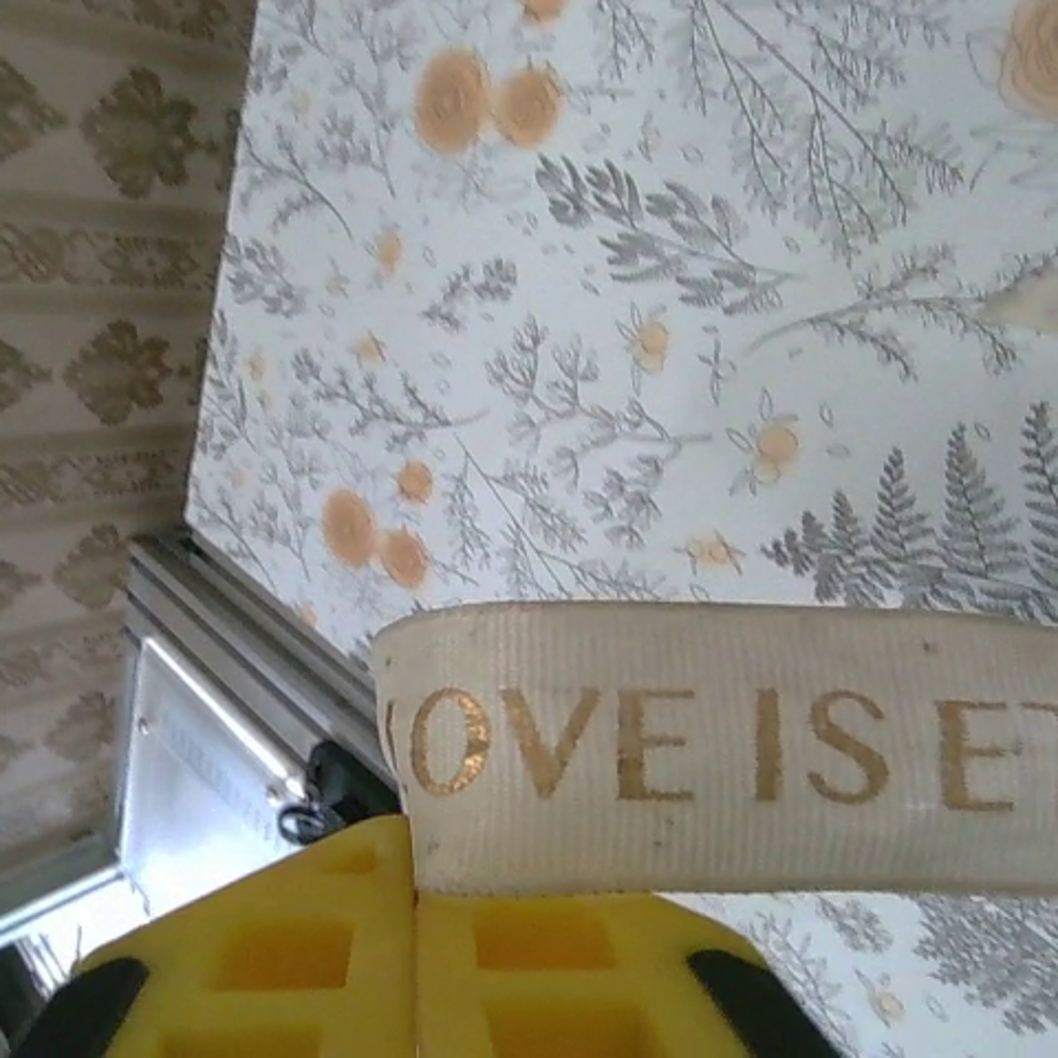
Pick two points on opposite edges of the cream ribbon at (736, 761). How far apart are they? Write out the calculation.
Real size ≈ 2.2 cm
Edge pixels: (736, 890), (737, 608)
Size in pixels = √((737 - 736)² + (890 - 608)²) = 282 px
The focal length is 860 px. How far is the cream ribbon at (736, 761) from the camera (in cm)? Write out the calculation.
Distance = focal length · real size / size in pixels = 860 · 2.2 / 282 = 6.7 cm
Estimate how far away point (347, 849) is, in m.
0.081
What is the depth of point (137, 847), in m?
0.680
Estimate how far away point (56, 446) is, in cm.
53.6
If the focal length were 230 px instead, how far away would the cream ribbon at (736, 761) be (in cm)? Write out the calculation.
Distance = focal length · real size / size in pixels = 230 · 2.2 / 282 = 1.8 cm
